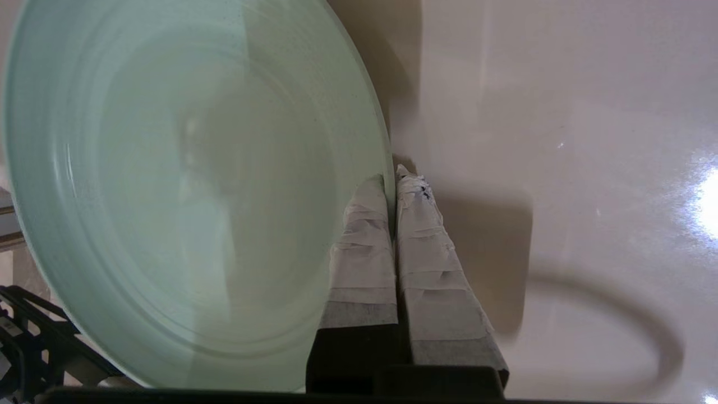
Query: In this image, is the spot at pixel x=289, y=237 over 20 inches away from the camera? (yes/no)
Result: No.
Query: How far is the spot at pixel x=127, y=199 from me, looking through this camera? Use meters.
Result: Somewhere near 0.213 meters.
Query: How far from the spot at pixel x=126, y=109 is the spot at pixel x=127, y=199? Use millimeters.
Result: I'd say 53 millimeters.
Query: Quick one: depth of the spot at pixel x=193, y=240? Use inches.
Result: I'd say 8.2 inches.
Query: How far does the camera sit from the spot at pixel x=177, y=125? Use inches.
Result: That's 7.8 inches.
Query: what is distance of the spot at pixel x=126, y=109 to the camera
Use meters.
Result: I'd estimate 0.197 meters.
